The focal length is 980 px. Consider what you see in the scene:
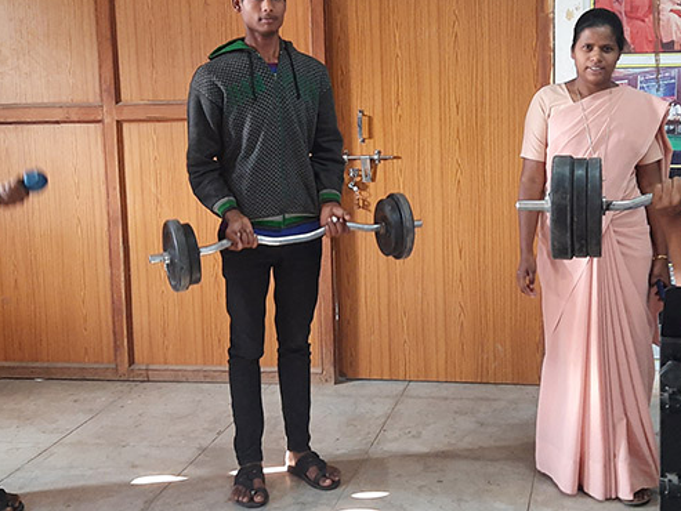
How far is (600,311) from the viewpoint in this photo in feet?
10.1

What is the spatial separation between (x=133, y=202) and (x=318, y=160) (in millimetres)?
1535

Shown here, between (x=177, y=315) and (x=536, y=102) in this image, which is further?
(x=177, y=315)

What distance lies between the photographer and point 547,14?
3886 mm

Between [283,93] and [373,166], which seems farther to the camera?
[373,166]

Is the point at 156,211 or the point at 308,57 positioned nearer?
the point at 308,57

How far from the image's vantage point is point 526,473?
338cm

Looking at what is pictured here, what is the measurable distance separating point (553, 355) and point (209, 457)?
1315 millimetres

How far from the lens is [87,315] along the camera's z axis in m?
4.66

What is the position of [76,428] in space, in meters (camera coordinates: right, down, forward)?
(-1.06, 0.69, 4.02)

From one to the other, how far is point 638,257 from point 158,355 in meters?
2.42

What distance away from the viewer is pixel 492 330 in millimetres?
4284

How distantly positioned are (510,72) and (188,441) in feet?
6.48

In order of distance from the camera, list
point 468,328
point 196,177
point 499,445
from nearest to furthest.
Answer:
1. point 196,177
2. point 499,445
3. point 468,328

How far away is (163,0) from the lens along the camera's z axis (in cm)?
431

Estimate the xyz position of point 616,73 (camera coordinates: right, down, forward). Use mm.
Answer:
(1086, -714, 3789)

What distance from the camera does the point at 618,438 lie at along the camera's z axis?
3.11m

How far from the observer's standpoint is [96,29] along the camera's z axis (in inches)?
173

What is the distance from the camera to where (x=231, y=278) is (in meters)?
3.19

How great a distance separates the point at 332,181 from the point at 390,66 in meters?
1.12

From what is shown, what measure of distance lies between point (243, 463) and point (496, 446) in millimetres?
958

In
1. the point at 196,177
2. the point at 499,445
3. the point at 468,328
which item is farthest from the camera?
the point at 468,328

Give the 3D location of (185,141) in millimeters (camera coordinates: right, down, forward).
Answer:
(-699, -518, 4456)
